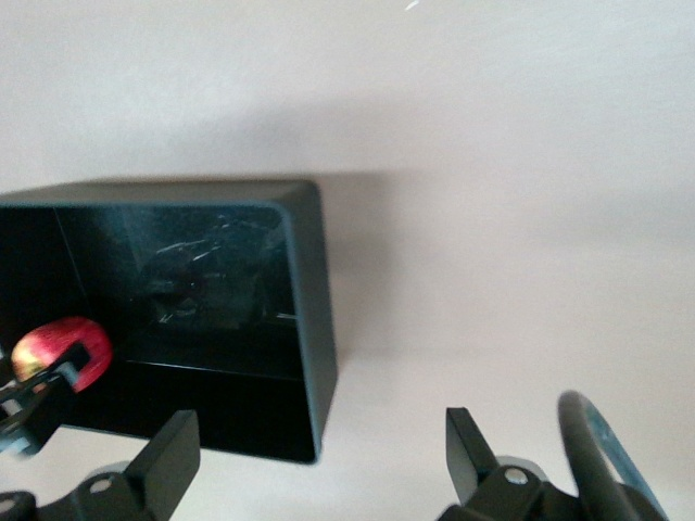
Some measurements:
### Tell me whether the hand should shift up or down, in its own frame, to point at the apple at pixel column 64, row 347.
down

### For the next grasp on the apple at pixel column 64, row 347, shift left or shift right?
left

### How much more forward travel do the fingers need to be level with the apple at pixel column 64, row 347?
0.246 metres

